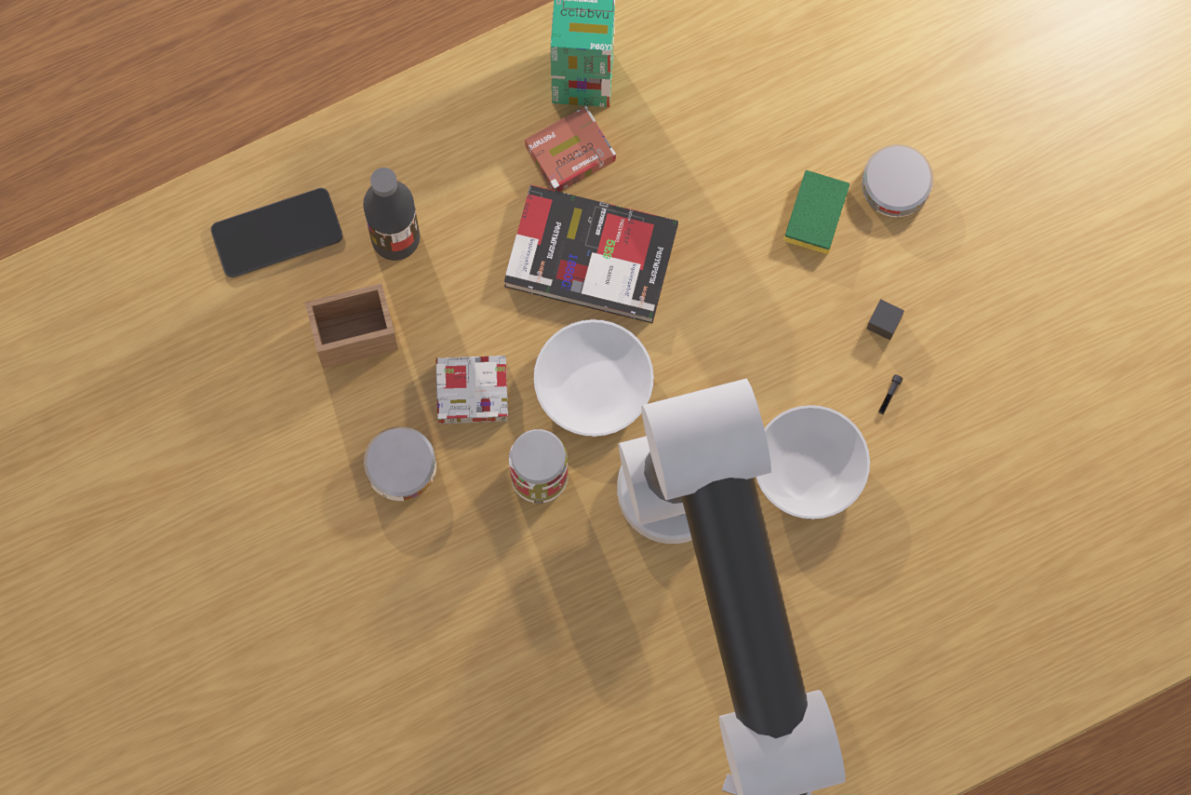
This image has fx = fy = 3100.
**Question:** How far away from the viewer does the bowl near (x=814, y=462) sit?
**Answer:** 3.72 m.

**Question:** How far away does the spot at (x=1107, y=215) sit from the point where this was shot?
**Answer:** 3.80 m.

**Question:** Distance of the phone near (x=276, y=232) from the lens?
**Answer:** 3.78 m.

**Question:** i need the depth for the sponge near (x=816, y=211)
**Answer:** 3.77 m.

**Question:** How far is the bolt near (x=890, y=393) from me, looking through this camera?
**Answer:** 3.73 m.

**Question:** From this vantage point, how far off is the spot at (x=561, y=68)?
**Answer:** 3.70 m.

